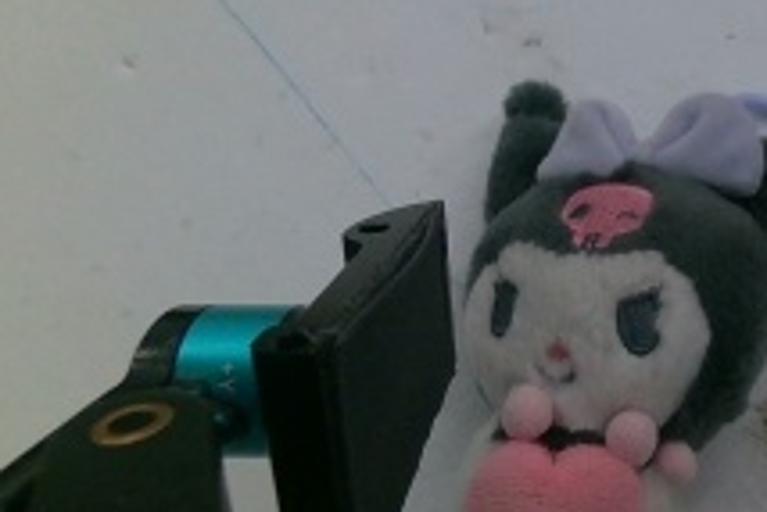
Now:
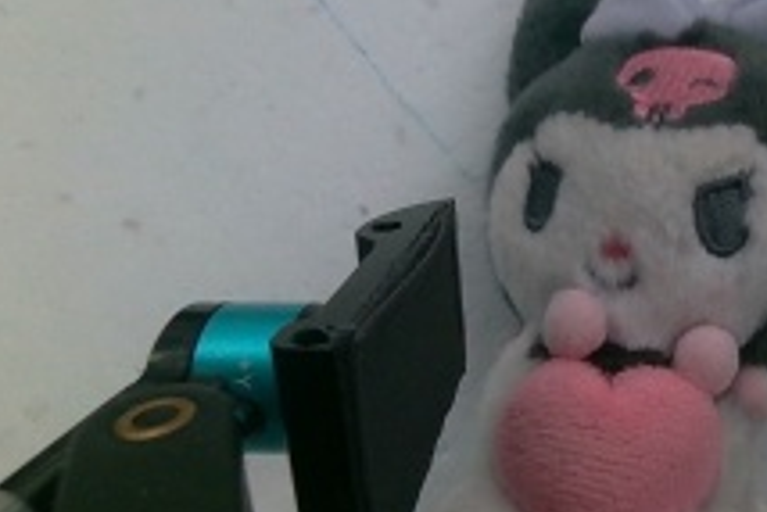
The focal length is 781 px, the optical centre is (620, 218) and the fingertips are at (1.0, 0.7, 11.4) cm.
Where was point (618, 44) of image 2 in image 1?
[563, 183]
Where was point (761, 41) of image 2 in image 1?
[677, 175]
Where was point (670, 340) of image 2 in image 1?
[602, 423]
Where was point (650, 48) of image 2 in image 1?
[589, 185]
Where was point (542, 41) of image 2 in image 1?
[511, 174]
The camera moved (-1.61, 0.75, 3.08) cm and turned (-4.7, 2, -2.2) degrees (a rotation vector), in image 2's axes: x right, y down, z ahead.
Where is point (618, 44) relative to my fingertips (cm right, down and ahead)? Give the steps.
In image 1: (563, 183)
Lens distortion: small
With the camera's turn undone = (563, 183) rotated by (4.7, -2, 2.2) degrees = (538, 115)
Disparity in x = 538 − 618 = -80 px
Pixels from centre = 538 − 620 = -82 px
Depth = (focal length × move right − pixels from centre × move ahead) / disparity = (781 × (-1.61) − (-82) × 3.08) / (-80) = (-1257.41 − (-252.56)) / (-80) = -1004.85 / (-80) = 12.6 cm
Right of the camera = (x − centre x) × depth / focal length = (618 − 620) × 12.6 / 781 = 0.0 cm
Down from the camera = (y − centre y) × depth / focal length = (44 − 218) × 12.6 / 781 = -2.8 cm
Offset = (right, down, depth) − fingertips = (0.0, -2.8, 12.6) − (1.0, 0.7, 11.4) = (-1.0, -3.5, 1.2) cm
Between the fingers? no
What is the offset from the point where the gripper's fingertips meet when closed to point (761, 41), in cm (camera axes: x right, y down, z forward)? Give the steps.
In image 1: (677, 175)
Lens distortion: small
With the camera's turn undone = (677, 175) rotated by (4.7, -2, 2.2) degrees = (653, 112)
Disparity in x = 653 − 761 = -108 px
Pixels from centre = 653 − 620 = 33 px
Depth = (focal length × move right − pixels from centre × move ahead) / disparity = (781 × (-1.61) − 33 × 3.08) / (-108) = (-1257.41 − 101.64) / (-108) = -1359.05 / (-108) = 12.6 cm
Right of the camera = (x − centre x) × depth / focal length = (761 − 620) × 12.6 / 781 = 2.3 cm
Down from the camera = (y − centre y) × depth / focal length = (41 − 218) × 12.6 / 781 = -2.9 cm
Offset = (right, down, depth) − fingertips = (2.3, -2.9, 12.6) − (1.0, 0.7, 11.4) = (1.3, -3.6, 1.2) cm
Between the fingers? no
